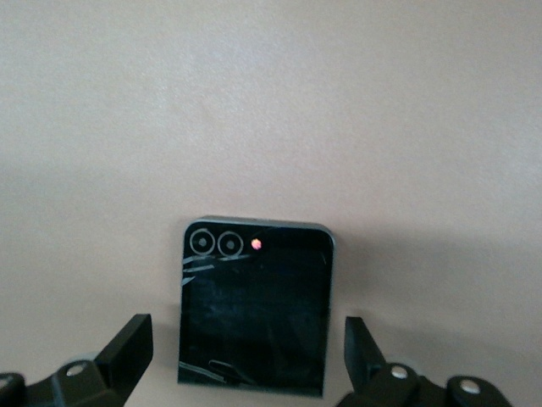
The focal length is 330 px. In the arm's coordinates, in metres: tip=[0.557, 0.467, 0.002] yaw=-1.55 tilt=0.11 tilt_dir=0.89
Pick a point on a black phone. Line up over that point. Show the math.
Black phone: pixel (253, 305)
Where the gripper would land: (251, 324)
Offset right in the picture ~ 0.002 m
Offset up in the picture ~ 0.011 m
Picture right, in the arm's axes = (cos(yaw), sin(yaw)) = (cos(-1.55), sin(-1.55)) = (0.021, -1.000)
Picture up, in the arm's axes = (-sin(yaw), cos(yaw)) = (1.000, 0.021)
Move = offset right * picture right + offset up * picture up = 0.002 * (0.021, -1.000) + 0.011 * (1.000, 0.021) = (0.011, -0.002) m
Target = tip + move = (0.557, 0.467) + (0.011, -0.002) = (0.568, 0.465) m
Distance to move = sqrt(0.011**2 + (-0.002)**2) = 0.011 m
Lined up to begin with (within 0.02 m)? 0.011 < 0.02, so yes
